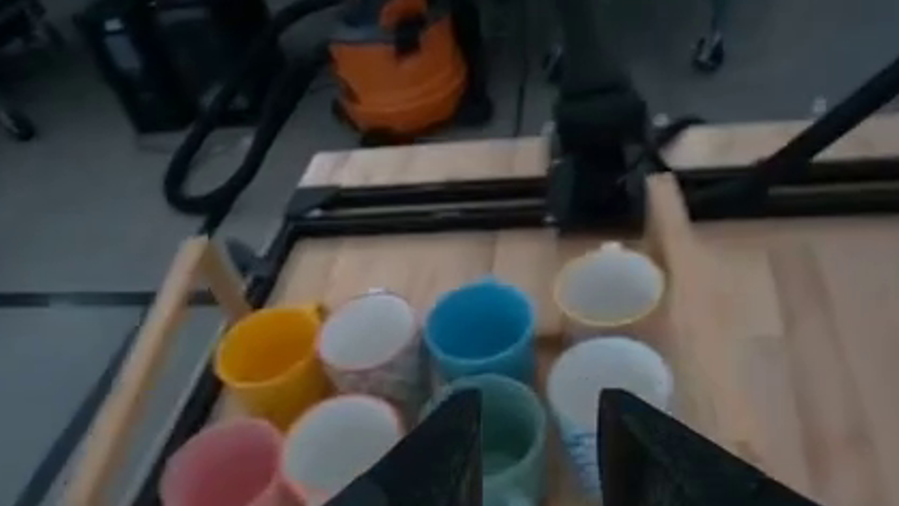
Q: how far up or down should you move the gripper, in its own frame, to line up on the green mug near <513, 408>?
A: down by 18.0 centimeters
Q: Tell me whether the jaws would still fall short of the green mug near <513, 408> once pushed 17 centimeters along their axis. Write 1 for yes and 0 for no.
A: 1
